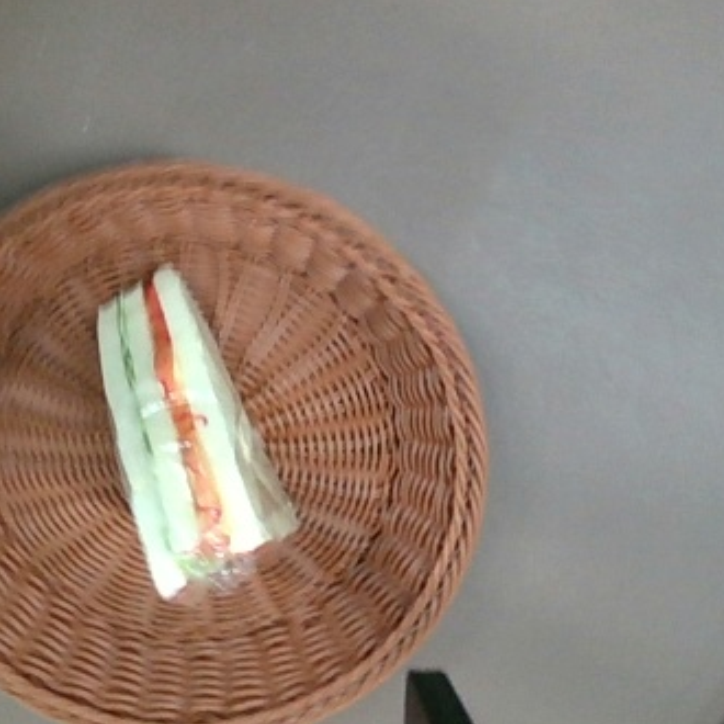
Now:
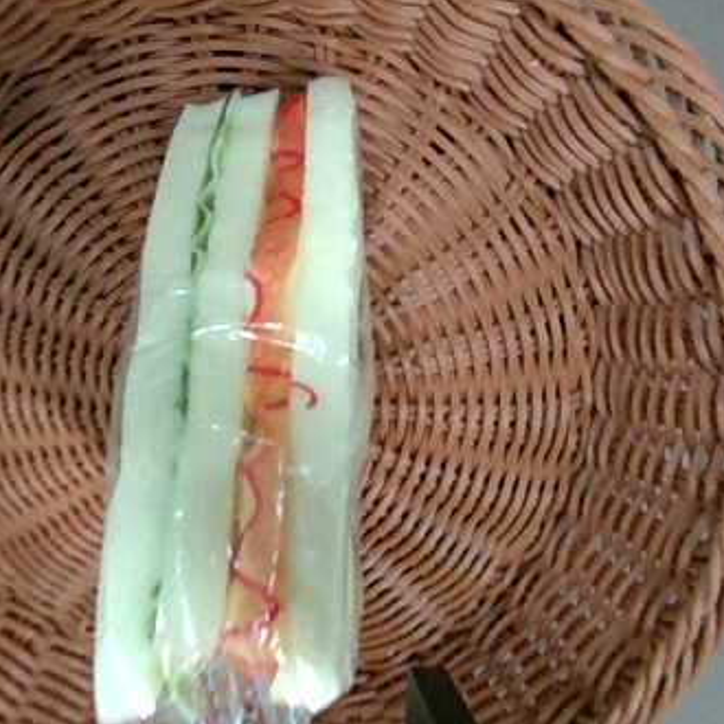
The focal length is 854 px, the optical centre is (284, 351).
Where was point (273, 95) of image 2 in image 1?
[139, 289]
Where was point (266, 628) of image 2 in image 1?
[217, 525]
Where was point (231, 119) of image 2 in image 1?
[124, 310]
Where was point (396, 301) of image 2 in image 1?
[249, 363]
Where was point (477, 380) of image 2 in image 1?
[310, 385]
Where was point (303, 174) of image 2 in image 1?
[165, 320]
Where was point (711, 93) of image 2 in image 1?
[329, 209]
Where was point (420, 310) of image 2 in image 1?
[263, 362]
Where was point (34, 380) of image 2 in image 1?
[78, 489]
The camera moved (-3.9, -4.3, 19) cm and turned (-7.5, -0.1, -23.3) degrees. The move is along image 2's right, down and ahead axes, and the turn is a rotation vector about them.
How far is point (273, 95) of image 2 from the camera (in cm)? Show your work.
Same point in image 1: (139, 289)
Lens distortion: small
Without the rotation = (139, 289) rotated by (7.5, 0.1, 23.3) degrees = (197, 124)
Shift in x = 197 - 273 = -76 px
Pixels from centre = 197 - 284 = -87 px
Depth = (focal length · move right - pixels from centre · move ahead) / shift = (854 · (-3.9) - (-87) · 19) / (-76) = (-3330.6 - (-1653)) / (-76) = -1677.6 / (-76) = 22.1 cm
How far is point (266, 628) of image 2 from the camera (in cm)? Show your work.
Same point in image 1: (217, 525)
Lens distortion: small
Without the rotation = (217, 525) rotated by (7.5, 0.1, 23.3) degrees = (179, 374)
Shift in y = 374 - 628 = -254 px
Pixels from centre = 374 - 351 = 23 px
Depth = (focal length · move down - pixels from centre · move ahead) / shift = (854 · (-4.3) - 23 · 19) / (-254) = (-3672.2 - 437) / (-254) = -4109.2 / (-254) = 16.2 cm
